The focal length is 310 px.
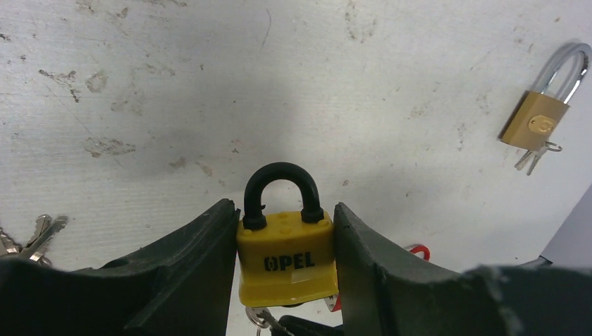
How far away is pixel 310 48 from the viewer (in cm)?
17.2

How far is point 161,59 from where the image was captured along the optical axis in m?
0.143

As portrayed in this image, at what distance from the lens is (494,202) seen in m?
0.362

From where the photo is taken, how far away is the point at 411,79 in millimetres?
214

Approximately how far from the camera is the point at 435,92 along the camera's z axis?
0.231 metres

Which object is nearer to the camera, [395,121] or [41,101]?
[41,101]

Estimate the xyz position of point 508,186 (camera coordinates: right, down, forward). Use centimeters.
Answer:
(25.1, 2.1, 35.7)

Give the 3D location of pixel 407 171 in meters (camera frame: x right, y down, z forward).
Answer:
(0.096, 0.003, 0.263)

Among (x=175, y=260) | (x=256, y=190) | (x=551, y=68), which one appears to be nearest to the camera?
(x=175, y=260)

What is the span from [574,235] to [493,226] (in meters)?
0.271

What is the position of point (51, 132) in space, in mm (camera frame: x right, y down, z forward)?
(-112, -16, 138)

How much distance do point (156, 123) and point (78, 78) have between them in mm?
37

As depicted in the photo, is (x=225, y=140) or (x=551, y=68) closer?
(x=225, y=140)

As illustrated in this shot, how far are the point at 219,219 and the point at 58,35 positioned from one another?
0.101 m

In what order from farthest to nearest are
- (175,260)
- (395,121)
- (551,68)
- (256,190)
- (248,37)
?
(551,68), (395,121), (248,37), (256,190), (175,260)

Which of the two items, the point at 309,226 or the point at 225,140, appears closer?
the point at 309,226

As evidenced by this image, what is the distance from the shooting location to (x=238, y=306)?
25.5cm

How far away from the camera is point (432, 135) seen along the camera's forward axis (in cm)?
25.4

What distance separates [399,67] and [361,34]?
4.1cm

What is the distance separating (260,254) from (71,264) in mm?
124

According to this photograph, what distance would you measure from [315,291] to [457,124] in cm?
20.2

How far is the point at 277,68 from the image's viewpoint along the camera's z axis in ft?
0.555

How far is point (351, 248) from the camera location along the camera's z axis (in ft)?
0.305
